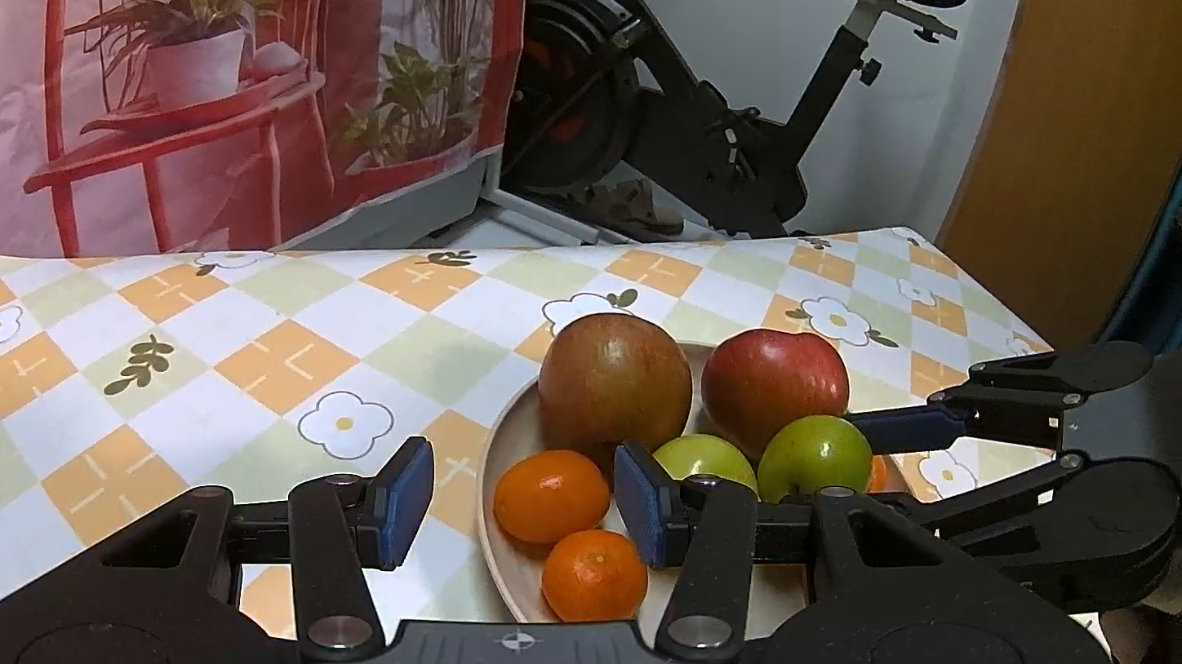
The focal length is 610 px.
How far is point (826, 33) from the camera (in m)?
1.136
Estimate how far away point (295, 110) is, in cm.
79.7
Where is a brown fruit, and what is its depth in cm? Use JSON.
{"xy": [615, 377], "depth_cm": 22.9}
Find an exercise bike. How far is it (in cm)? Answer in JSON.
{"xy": [583, 112], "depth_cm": 126.3}
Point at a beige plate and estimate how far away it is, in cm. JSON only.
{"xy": [515, 436], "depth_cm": 24.8}
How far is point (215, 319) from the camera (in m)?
0.315
